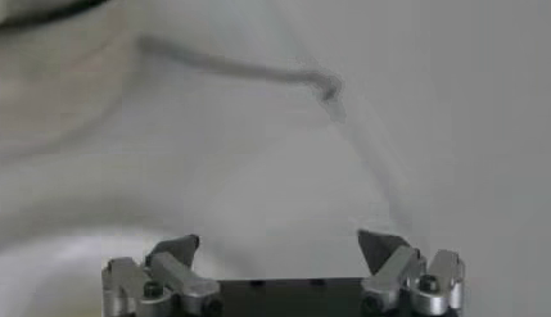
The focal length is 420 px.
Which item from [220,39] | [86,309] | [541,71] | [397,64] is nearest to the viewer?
[86,309]

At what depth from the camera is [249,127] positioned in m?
0.475

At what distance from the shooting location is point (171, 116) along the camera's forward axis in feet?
1.479

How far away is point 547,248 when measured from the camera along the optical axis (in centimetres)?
35.5

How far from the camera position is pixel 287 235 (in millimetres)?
422

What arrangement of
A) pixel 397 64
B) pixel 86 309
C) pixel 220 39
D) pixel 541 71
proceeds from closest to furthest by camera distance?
pixel 86 309 → pixel 541 71 → pixel 397 64 → pixel 220 39

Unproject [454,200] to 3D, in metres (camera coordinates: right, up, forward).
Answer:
(0.168, -0.040, 0.402)

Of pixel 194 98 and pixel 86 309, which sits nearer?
pixel 86 309

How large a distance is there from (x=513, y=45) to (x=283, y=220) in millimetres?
271

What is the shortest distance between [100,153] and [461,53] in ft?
1.182

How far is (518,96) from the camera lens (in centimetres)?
38.0

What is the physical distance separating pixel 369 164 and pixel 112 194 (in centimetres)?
28.3

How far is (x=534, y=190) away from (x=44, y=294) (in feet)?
1.319

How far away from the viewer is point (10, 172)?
0.370 meters

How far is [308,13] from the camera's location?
0.505 metres

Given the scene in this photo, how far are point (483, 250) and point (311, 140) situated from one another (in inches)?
8.38

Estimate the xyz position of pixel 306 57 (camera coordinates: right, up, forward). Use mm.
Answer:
(36, 119, 495)

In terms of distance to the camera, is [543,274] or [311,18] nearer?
[543,274]

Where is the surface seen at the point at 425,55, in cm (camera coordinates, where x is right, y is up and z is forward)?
(14.6, 10.0, 41.1)

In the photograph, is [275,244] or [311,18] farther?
[311,18]

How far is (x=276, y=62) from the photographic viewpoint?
1.632 feet

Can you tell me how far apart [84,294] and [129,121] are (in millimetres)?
182

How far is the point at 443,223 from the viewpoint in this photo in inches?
16.23
